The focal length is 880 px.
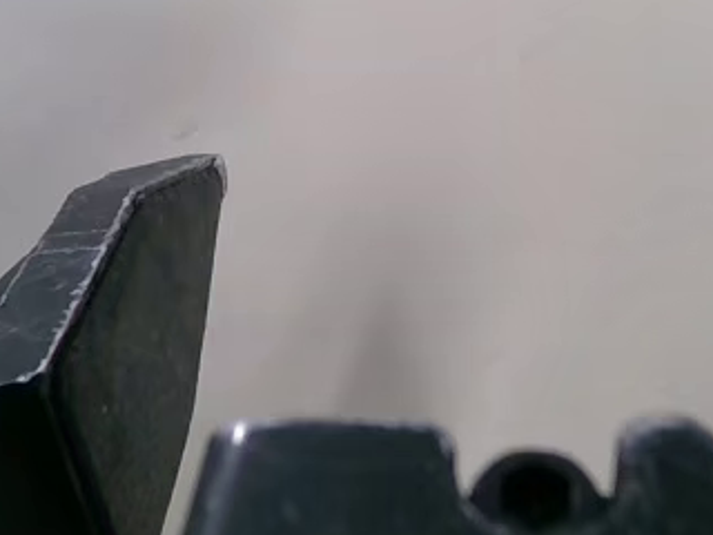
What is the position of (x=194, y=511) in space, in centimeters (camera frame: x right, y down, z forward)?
(-1.0, 1.4, 5.6)

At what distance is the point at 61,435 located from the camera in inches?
2.55

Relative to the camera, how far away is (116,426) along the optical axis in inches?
2.83

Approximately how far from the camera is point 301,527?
5.4 cm

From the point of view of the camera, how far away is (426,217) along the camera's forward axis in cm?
15.4

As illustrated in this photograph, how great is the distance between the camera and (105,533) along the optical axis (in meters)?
0.07

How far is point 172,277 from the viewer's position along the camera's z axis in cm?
8.5

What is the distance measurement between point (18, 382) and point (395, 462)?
0.084 feet

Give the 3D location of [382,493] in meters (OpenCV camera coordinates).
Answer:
(0.002, 0.014, 0.056)

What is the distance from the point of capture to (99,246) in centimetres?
7.3

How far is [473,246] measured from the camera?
15.1 cm

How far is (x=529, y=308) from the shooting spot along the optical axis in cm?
14.4

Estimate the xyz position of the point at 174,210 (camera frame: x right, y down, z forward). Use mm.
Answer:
(-17, -6, 87)
